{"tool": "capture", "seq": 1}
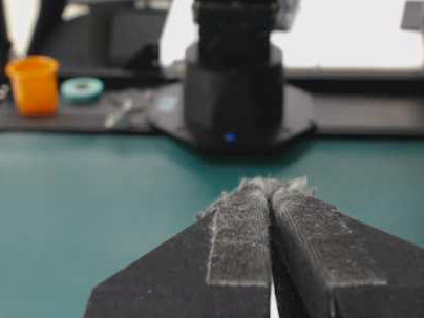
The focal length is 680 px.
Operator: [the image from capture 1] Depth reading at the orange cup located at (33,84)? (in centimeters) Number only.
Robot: 86.4
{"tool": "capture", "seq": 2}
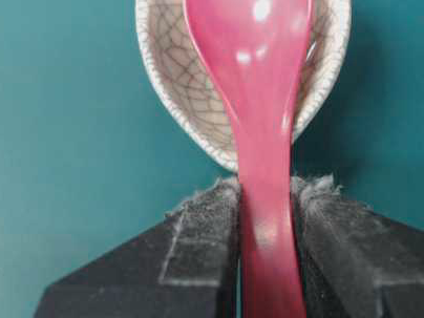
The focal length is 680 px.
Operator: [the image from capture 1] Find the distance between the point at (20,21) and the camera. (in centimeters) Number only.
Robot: 303.1
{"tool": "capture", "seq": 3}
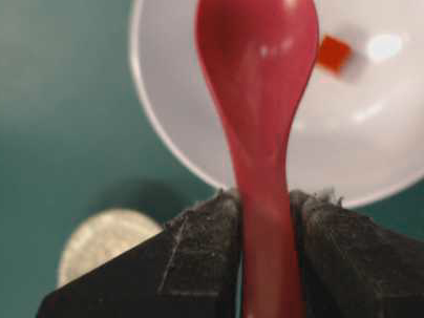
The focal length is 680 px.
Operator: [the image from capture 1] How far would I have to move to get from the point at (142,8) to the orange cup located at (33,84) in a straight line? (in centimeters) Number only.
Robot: 94.9
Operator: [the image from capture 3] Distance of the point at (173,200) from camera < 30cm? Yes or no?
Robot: No
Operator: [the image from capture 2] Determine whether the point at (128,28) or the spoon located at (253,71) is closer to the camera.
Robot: spoon located at (253,71)
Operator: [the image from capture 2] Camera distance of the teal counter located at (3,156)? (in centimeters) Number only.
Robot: 21.5
